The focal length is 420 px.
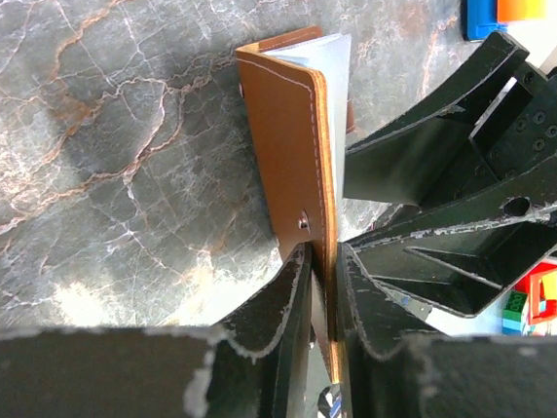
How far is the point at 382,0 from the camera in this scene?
0.29 meters

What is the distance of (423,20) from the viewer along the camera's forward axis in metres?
0.34

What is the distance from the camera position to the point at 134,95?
0.521 feet

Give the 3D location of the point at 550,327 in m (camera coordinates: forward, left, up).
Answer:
(0.824, -0.571, -0.251)

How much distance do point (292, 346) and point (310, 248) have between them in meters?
0.07

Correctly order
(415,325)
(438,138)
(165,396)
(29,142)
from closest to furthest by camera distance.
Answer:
(165,396) → (415,325) → (29,142) → (438,138)

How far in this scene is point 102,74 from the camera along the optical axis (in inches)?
5.88

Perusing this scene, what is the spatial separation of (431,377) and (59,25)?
0.15 metres

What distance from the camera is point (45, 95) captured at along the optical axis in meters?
0.14

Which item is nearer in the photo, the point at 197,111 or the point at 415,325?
the point at 415,325

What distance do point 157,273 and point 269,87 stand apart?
0.09m

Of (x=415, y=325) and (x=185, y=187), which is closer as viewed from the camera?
(x=415, y=325)

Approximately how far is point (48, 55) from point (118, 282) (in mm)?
79

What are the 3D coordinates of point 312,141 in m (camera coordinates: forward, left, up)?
(0.115, -0.009, 0.018)

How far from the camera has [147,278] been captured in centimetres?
17.2

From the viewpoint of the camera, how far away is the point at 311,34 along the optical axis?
0.23 meters

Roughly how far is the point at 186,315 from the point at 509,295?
742 millimetres

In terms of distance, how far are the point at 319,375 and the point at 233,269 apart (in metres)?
0.11

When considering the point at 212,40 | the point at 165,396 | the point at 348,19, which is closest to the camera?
the point at 165,396

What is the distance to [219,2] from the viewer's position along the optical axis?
0.18 metres

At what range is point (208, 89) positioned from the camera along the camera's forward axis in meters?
0.18

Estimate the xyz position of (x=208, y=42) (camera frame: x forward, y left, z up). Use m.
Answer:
(0.180, 0.029, 0.070)

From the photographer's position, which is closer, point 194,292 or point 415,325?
point 415,325
